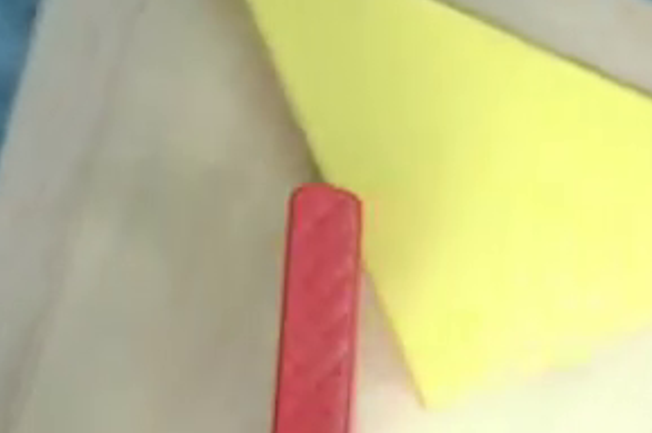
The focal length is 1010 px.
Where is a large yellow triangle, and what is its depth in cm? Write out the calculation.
Position in the image: (522, 197)
Endpoints: (419, 397), (570, 64)
Span in the image = √((570 − 419)² + (397 − 64)²) = 366 px
True span ≈ 4.7 cm
Depth = focal length × true span / span in the image = 1010 × 4.7 / 366 = 13.0 cm
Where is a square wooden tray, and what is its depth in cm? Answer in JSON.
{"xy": [23, 264], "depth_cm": 13.2}
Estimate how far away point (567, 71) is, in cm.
11.8
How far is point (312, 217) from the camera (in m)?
0.120
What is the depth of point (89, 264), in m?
0.138
